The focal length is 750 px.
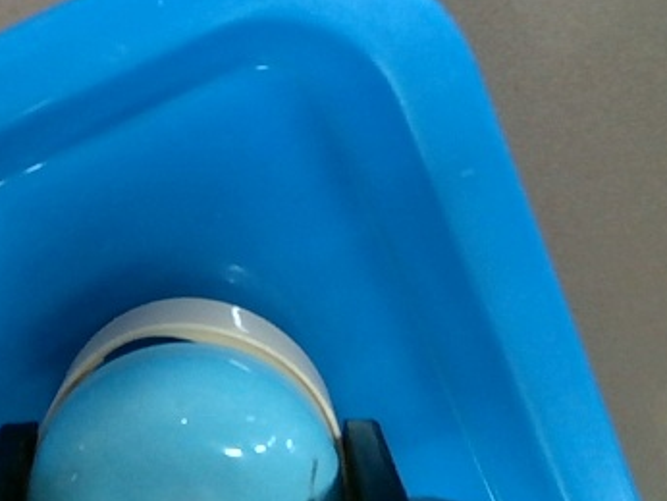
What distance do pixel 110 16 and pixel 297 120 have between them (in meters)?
0.048

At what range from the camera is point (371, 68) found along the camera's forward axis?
12.5cm

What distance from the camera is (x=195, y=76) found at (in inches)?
5.51

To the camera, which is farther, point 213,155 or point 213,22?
point 213,155

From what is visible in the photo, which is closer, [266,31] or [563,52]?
[266,31]

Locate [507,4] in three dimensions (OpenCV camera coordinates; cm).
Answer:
(3.5, -5.0, 15.2)

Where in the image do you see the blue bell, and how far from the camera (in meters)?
[184,484], 0.121 meters

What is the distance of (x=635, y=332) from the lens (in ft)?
0.593

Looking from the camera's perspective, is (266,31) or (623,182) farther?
(623,182)

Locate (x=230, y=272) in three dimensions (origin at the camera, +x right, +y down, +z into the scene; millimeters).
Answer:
(-22, 5, 159)

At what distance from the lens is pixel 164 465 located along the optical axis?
4.75 inches

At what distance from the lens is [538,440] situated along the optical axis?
14.9 cm

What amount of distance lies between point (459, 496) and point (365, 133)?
3.63 inches

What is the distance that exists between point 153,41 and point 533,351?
0.286 ft

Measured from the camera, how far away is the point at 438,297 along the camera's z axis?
0.500ft

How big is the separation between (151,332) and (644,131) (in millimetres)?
111

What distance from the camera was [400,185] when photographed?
141 mm

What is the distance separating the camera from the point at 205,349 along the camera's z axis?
13.2 centimetres
